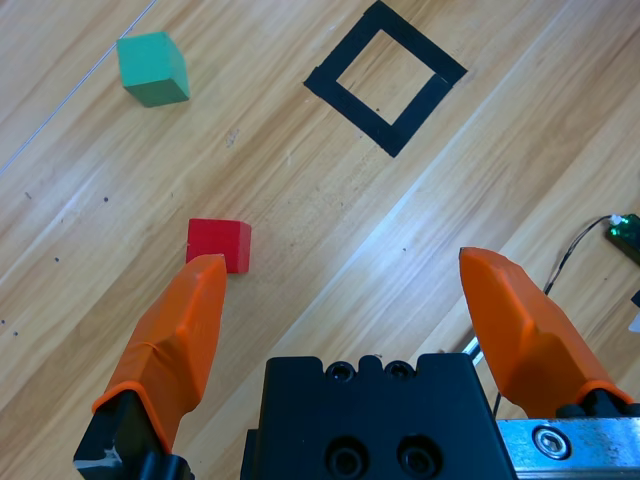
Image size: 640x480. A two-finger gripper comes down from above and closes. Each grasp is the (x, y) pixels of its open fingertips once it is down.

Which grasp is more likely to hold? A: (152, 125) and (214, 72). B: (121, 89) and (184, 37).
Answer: B

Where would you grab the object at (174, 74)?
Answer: [[116, 68], [204, 87]]

